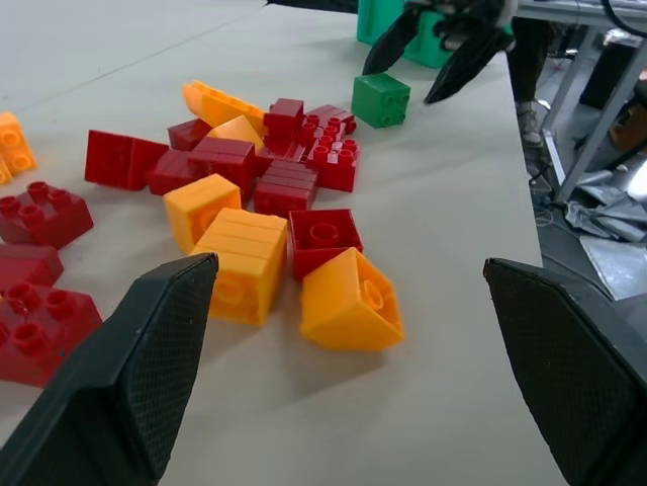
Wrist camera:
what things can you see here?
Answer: toy blocks, a white table, black gripper fingers, a green bin, another gripper
How far is the green block near <381, 99> located from the surface at <147, 406>?
Answer: 292mm
What's the difference between how far the green block near <381, 99> is and how far the surface at <346, 430> is from the camera?
Answer: 180mm
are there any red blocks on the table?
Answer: yes, there are
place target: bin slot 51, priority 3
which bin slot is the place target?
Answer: the place target is bin slot 51.
camera to the surface at <396, 263> distance pls
Answer: 193mm
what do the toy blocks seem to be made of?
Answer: shiny plastic
